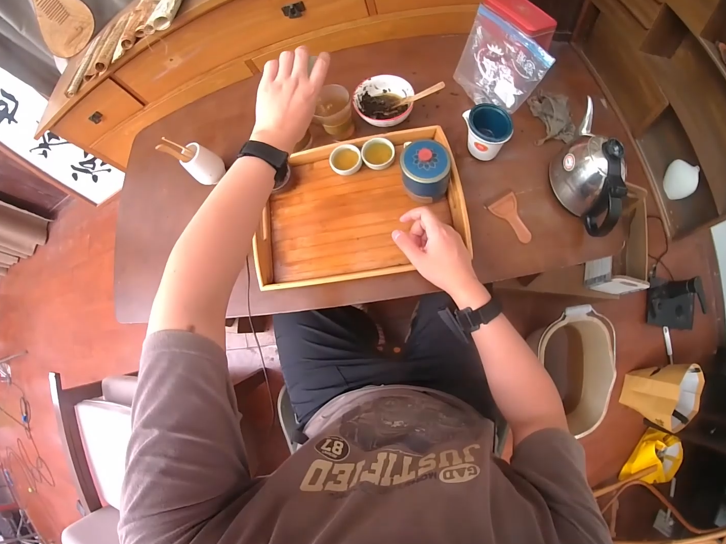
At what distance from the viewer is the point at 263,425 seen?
113.4 cm

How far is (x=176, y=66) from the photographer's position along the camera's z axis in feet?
2.014

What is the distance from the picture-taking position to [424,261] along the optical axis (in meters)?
0.430

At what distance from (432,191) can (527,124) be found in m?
0.291

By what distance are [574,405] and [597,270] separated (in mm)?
539

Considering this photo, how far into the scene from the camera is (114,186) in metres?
1.556

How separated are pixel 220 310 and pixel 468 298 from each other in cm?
30.7

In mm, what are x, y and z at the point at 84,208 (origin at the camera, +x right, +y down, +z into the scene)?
(-2167, -482, 1712)

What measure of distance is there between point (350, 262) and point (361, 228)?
6.3 centimetres

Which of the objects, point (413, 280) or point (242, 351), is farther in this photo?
point (242, 351)

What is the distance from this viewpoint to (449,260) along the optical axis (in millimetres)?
416

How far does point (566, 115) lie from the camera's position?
0.468 metres

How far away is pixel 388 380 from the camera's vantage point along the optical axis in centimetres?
55.1

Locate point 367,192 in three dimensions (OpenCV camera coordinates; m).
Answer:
(0.008, -0.140, 0.545)

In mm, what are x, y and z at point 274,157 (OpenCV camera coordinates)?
(-105, -137, 348)

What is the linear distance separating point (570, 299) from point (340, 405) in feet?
2.670

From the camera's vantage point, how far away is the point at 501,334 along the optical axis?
0.379m

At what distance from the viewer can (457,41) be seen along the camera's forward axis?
57.7 centimetres

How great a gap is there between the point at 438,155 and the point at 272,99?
9.65 inches
